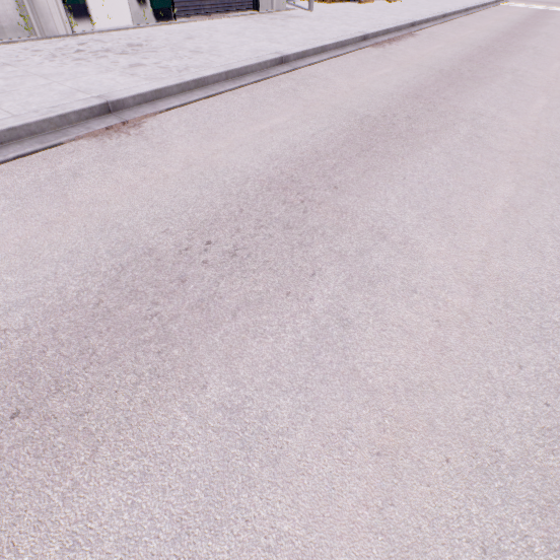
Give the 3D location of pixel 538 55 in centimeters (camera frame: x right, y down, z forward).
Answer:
(905, -788, 1102)

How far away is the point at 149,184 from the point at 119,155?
99 centimetres

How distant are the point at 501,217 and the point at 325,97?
4608mm

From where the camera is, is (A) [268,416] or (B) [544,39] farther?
(B) [544,39]

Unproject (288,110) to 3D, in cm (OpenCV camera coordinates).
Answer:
(17, -327, 614)

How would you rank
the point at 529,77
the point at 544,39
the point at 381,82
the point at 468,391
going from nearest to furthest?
1. the point at 468,391
2. the point at 381,82
3. the point at 529,77
4. the point at 544,39

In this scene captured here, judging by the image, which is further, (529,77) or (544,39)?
(544,39)

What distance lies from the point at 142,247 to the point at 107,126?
3.17 meters

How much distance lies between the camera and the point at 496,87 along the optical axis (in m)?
7.83

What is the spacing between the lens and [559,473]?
1.92 m

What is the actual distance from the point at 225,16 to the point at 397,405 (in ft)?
54.5

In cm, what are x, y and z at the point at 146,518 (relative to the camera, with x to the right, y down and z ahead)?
(-69, 123, 173)

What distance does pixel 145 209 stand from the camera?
3.67m

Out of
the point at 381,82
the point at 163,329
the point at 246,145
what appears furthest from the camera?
the point at 381,82

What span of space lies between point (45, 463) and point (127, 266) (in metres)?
1.63

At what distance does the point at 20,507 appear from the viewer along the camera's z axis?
175cm

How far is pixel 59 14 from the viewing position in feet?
29.8

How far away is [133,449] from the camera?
1.95 m

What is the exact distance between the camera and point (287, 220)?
3612 millimetres

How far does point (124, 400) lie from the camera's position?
7.07ft

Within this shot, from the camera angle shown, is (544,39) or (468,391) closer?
(468,391)

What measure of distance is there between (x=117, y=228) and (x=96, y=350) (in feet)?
4.92

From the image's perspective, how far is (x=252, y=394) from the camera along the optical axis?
86.8 inches
